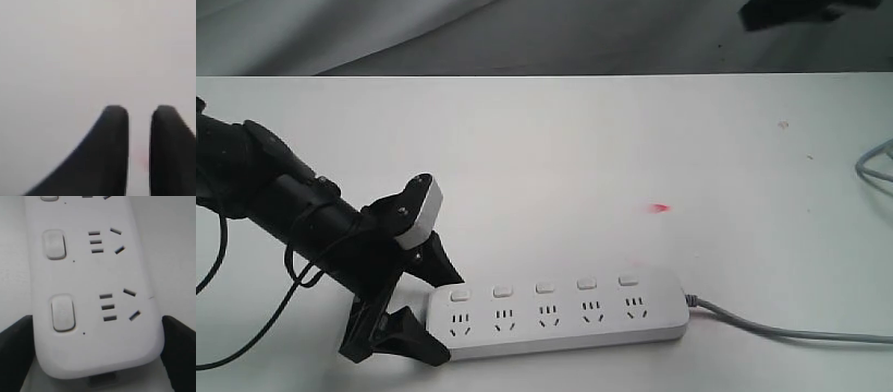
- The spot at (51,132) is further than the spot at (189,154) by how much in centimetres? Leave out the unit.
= 29.8
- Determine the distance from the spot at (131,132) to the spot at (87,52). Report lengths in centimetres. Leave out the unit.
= 8.4
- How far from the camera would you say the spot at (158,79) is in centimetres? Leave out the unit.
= 38.9
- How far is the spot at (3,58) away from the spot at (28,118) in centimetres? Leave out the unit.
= 6.3
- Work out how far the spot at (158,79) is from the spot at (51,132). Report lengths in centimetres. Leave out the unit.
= 10.0
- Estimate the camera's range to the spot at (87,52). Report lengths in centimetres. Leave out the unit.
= 40.8
